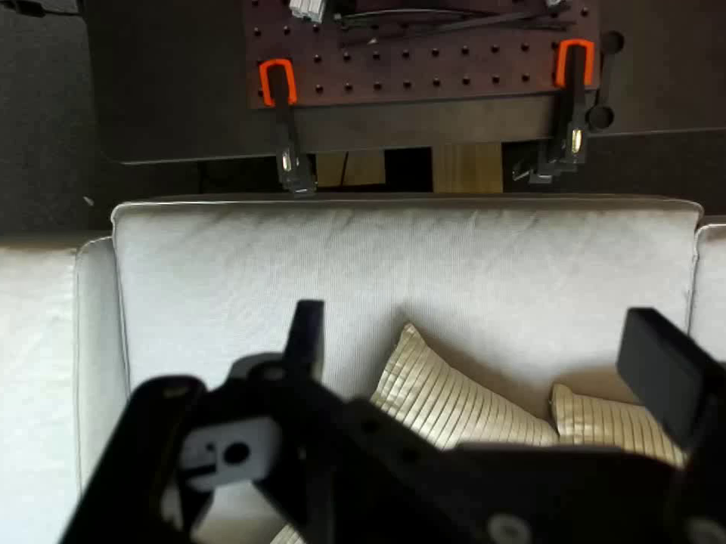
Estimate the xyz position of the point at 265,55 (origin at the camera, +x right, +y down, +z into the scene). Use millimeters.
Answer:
(-139, -309, 790)

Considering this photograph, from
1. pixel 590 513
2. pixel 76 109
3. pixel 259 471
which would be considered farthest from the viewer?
pixel 76 109

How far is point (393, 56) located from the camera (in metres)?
0.782

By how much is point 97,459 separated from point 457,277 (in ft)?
2.057

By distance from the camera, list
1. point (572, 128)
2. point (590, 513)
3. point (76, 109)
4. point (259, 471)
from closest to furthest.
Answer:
point (590, 513) < point (259, 471) < point (572, 128) < point (76, 109)

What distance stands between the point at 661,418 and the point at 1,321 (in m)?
0.912

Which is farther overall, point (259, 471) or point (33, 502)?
point (33, 502)

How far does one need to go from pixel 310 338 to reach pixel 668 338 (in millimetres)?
88

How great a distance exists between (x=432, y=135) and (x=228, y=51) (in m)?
0.318

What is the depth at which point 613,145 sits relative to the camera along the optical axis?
1.569m

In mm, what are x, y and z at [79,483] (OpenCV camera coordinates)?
(-432, 322, 843)

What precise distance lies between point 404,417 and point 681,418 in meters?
0.654

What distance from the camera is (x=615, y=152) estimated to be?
5.154 ft

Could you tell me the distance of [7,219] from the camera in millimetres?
1690

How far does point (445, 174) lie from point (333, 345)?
35.2cm

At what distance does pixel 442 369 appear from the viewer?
79.4 centimetres

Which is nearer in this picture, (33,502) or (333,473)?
(333,473)

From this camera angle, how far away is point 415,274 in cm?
85.0

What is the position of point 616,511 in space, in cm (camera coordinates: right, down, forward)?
(3.8, 3.6, 8.3)

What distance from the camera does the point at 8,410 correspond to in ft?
2.733

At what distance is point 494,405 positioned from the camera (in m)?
0.785

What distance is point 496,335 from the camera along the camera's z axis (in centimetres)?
85.8
